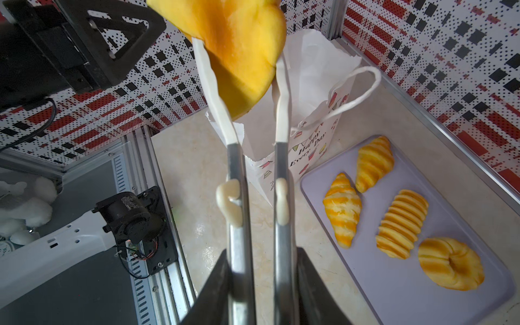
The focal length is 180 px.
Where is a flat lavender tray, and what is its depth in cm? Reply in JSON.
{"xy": [393, 281], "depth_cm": 37.6}
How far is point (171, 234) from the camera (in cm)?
46.2
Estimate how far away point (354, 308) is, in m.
0.370
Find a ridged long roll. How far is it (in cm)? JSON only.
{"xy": [401, 222], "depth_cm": 38.5}
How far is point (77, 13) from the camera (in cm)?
13.9
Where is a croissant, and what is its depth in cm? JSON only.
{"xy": [343, 208], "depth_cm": 39.9}
